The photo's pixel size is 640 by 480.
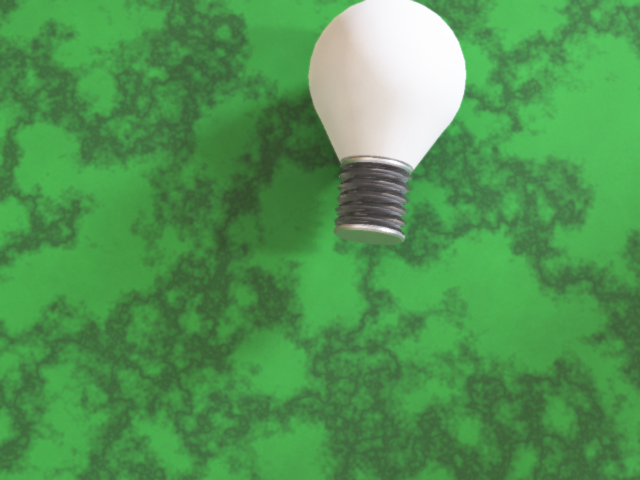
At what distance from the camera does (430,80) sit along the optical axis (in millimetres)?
360

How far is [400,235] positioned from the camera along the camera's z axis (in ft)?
1.202

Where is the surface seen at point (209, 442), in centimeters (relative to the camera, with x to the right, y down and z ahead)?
(-4.0, 7.3, 38.7)

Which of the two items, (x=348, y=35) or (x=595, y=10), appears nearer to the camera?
(x=348, y=35)

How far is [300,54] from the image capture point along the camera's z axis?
0.415 meters

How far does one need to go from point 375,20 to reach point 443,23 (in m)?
0.027

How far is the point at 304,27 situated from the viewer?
1.368 feet

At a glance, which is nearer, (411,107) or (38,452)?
(411,107)

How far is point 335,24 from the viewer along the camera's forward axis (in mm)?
371

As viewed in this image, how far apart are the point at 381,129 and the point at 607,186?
0.100 metres

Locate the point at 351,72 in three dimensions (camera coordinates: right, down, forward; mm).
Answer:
(11, -56, 359)

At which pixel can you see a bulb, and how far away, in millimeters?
(383, 107), 359 millimeters

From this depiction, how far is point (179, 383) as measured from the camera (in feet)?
1.283

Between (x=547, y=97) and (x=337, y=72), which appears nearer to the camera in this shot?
(x=337, y=72)

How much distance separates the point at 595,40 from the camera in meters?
0.416

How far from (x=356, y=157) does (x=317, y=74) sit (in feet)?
0.105

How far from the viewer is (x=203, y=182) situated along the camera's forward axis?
0.405 m

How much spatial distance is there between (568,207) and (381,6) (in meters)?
0.106
